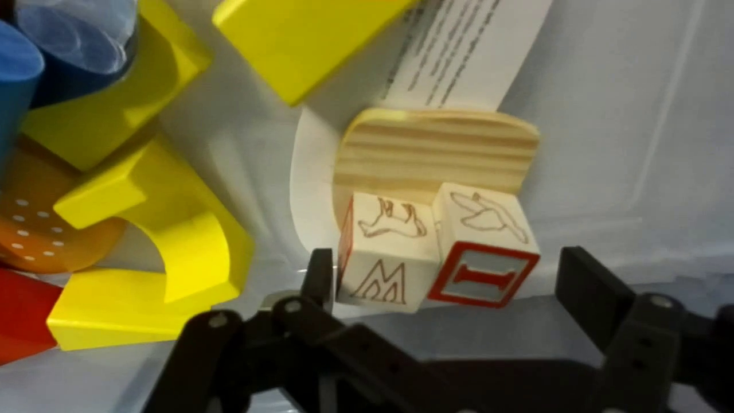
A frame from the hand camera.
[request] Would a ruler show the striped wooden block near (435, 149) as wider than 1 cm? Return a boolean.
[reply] True
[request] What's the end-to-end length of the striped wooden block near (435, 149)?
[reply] 6.8 cm.
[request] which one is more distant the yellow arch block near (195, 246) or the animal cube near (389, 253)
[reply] The yellow arch block.
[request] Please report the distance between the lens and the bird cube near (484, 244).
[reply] 13.0 cm.
